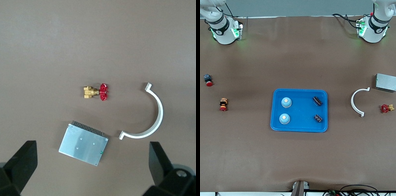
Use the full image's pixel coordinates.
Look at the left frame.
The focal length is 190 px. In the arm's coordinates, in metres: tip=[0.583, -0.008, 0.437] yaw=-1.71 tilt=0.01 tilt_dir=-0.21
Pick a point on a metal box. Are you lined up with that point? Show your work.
Metal box: pixel (83, 143)
Spot straight below the gripper: (101, 91)
Offset right in the picture ≈ -0.059 m
Offset up in the picture ≈ -0.162 m
Picture right, in the arm's axes = (cos(yaw), sin(yaw)) = (cos(-1.71), sin(-1.71)) = (-0.139, -0.990)
Picture up, in the arm's axes = (-sin(yaw), cos(yaw)) = (0.990, -0.139)
Move = offset right * picture right + offset up * picture up = -0.059 * (-0.139, -0.990) + (-0.162) * (0.990, -0.139) = (-0.152, 0.081) m
Target = tip + move = (0.583, -0.008) + (-0.152, 0.081) = (0.431, 0.073) m
Length of the move = sqrt((-0.152)^2 + 0.081^2) = 0.172 m
Lined up (within 0.02 m)? 0.172 >= 0.02, so no
